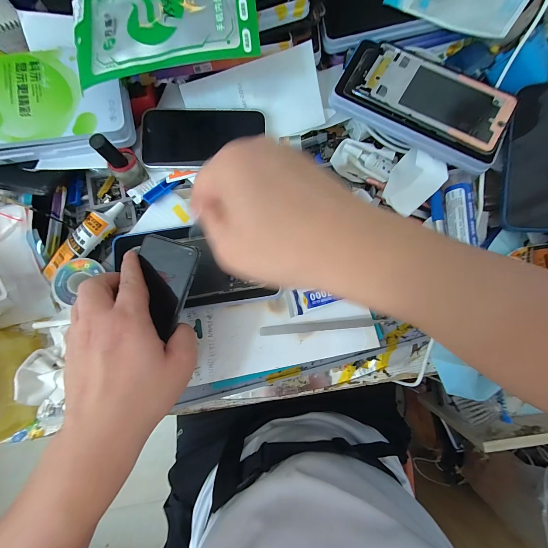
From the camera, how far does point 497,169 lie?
282 mm

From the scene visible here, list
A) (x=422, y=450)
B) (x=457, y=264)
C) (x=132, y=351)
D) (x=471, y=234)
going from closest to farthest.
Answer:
(x=457, y=264) → (x=132, y=351) → (x=471, y=234) → (x=422, y=450)

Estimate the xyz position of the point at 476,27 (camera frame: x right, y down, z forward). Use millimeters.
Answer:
(223, -271, 271)

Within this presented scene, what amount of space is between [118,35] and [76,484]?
14.02 inches

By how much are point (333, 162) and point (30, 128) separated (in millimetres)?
332

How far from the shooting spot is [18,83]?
25.9 centimetres

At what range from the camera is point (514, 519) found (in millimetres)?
553

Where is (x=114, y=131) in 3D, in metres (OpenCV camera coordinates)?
(-0.172, -0.154, 0.265)

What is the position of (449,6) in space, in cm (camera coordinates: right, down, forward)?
(19.8, -30.2, 27.8)

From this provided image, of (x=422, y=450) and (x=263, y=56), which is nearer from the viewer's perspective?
(x=263, y=56)

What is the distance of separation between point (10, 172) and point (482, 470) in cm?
110.1

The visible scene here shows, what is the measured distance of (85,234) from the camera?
10.79 inches

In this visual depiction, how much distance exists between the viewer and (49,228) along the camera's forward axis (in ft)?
0.940

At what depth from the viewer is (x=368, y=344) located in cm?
27.3

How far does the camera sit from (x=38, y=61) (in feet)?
0.871

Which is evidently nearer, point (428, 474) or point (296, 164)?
point (296, 164)

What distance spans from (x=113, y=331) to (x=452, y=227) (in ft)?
1.121

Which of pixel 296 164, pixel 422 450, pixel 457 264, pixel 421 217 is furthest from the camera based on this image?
pixel 422 450

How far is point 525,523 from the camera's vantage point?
21.01 inches

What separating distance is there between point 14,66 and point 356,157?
15.20 inches

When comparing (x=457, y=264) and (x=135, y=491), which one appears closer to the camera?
(x=457, y=264)

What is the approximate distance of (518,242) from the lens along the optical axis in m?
0.289

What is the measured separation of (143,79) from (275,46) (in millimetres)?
150
